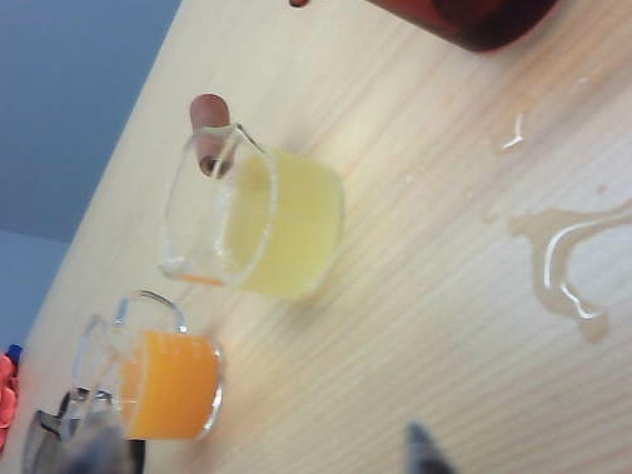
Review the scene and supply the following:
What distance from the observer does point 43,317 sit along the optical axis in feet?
3.017

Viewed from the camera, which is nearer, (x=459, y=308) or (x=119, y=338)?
(x=459, y=308)

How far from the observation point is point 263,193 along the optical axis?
0.728 feet

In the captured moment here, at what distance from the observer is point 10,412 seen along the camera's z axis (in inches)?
38.26

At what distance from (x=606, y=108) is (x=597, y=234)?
30 mm

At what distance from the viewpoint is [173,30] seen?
563 mm

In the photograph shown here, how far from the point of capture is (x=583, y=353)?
125 mm

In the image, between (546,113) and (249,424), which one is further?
(249,424)

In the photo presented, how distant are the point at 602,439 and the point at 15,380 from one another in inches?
43.69

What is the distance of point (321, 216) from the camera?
0.214 m

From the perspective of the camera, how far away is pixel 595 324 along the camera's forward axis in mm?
124

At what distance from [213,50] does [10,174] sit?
1952mm

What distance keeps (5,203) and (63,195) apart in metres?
0.212

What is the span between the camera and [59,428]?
33.4 centimetres

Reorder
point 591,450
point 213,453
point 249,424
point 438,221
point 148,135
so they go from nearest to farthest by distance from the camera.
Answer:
point 591,450, point 438,221, point 249,424, point 213,453, point 148,135

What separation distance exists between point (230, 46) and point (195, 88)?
66 millimetres

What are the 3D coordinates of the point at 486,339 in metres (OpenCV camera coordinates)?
(0.044, 0.026, 0.148)

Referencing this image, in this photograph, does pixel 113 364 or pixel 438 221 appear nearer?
pixel 438 221

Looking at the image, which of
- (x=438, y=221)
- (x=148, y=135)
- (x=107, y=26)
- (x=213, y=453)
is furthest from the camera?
(x=107, y=26)

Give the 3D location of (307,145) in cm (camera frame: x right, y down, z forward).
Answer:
(-0.4, -4.2, 25.9)

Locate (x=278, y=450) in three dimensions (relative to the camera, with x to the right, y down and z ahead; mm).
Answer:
(-14, 82, 224)

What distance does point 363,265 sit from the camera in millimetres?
202

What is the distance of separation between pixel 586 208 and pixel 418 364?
6.6cm
